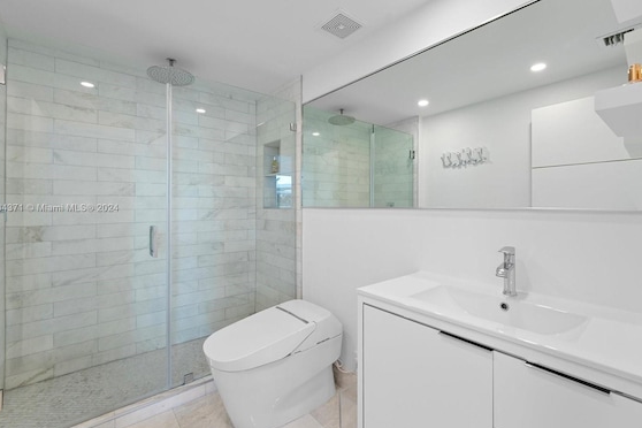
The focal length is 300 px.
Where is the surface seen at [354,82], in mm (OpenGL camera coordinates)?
(231, 866, -1925)

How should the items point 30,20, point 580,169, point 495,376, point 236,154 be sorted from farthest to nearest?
point 236,154 > point 30,20 > point 580,169 > point 495,376

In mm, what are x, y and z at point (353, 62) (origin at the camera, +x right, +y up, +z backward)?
(224, 999, -1933)

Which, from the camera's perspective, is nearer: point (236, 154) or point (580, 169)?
point (580, 169)

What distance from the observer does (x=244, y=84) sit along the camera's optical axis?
8.69 ft

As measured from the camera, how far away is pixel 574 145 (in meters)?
1.04

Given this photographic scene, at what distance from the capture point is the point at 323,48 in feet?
6.55

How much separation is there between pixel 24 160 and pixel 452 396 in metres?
2.38

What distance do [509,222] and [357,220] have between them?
919mm

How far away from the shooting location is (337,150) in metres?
2.17

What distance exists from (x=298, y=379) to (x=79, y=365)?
1.44m

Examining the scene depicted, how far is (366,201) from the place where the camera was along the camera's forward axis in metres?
1.89

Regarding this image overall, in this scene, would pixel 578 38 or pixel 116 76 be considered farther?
pixel 116 76

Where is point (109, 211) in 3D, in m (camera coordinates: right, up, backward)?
(-1.35, 0.02, -2.02)

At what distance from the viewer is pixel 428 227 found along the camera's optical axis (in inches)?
59.5

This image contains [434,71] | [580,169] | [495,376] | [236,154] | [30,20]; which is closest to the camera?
[495,376]

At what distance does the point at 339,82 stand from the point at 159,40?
1184 millimetres

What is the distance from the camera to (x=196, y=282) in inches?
95.7

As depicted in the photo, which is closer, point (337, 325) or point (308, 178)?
point (337, 325)

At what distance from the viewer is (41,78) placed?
1.77 m

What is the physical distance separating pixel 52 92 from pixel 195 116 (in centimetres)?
79

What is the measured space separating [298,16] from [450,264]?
157 cm

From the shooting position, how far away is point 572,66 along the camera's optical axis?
1.04 meters
